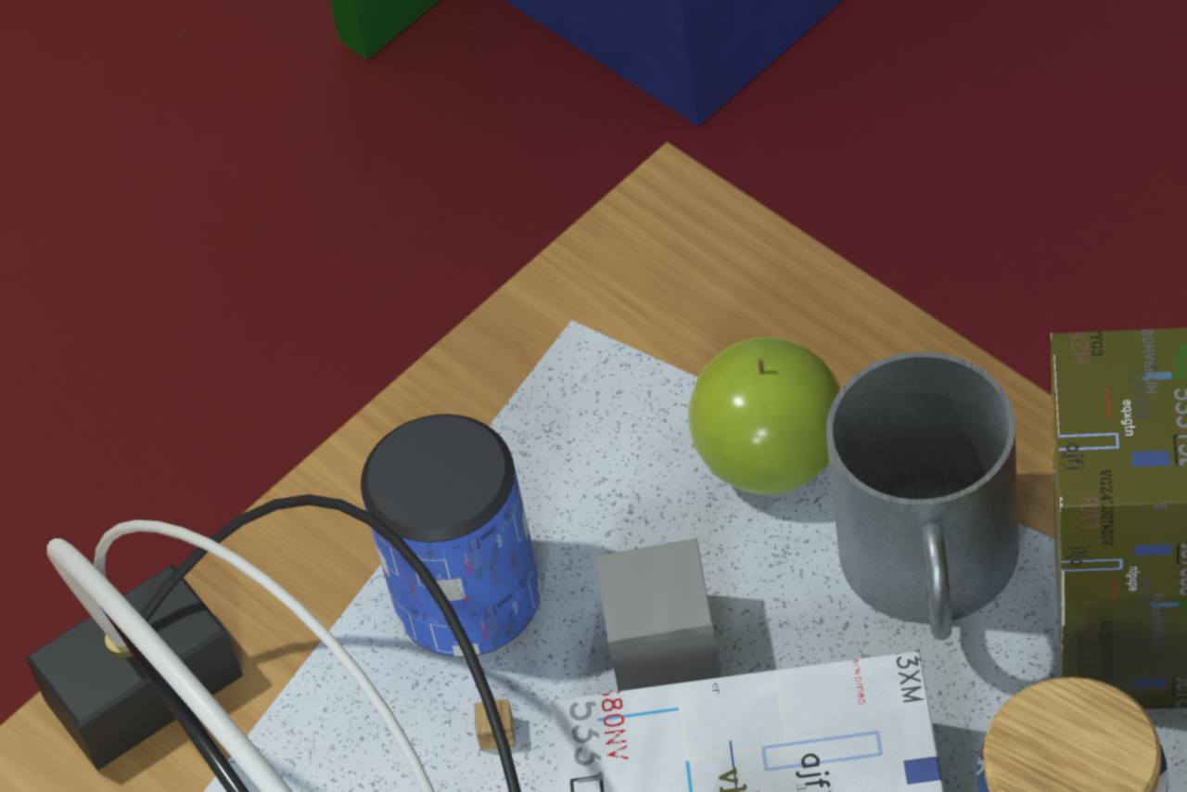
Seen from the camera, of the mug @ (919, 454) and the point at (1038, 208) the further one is the point at (1038, 208).
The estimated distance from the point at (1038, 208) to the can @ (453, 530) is 4.0ft.
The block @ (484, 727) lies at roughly 5.7ft from the camera.
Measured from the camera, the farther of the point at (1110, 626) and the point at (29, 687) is the point at (29, 687).
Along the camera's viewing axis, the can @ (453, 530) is 5.5ft out.
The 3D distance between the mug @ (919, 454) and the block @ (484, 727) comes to 0.8ft.
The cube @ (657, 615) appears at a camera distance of 5.6ft.
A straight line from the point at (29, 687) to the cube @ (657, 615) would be 3.4ft long.
